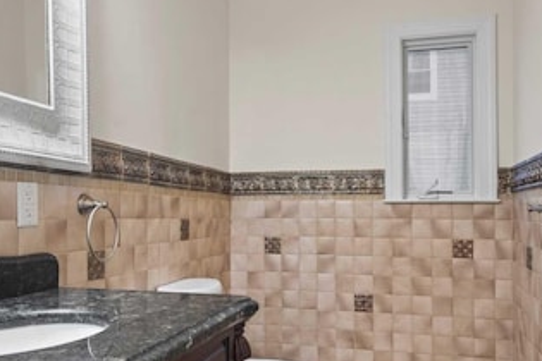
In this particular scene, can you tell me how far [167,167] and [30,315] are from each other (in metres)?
1.13

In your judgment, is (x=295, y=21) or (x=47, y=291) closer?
(x=47, y=291)

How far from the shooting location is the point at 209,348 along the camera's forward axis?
1058 millimetres

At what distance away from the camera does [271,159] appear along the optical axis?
282 centimetres

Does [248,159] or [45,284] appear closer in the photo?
[45,284]

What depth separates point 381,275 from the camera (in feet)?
8.57

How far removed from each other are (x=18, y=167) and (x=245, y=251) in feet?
5.29

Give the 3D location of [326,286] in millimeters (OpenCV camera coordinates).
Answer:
(297, 579, 2681)

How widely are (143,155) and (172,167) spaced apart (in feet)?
0.81

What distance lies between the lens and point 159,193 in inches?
80.1

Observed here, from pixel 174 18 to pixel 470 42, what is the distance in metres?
1.50

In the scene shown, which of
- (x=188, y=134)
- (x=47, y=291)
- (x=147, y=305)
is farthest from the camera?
(x=188, y=134)

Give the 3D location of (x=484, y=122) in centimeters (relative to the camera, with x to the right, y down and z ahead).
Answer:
(108, -28, 259)

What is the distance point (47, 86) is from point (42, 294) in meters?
0.58

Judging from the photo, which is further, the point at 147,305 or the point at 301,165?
the point at 301,165

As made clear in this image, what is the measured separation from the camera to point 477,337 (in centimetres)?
247

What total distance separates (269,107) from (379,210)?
83 cm

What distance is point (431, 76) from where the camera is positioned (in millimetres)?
2729

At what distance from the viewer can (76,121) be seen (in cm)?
151

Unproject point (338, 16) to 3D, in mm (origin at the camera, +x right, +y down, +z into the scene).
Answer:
(360, -874, 2806)

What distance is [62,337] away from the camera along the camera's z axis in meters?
1.04

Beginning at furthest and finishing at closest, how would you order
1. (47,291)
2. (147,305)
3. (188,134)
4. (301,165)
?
(301,165) → (188,134) → (47,291) → (147,305)

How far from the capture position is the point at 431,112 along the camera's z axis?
2.71 m
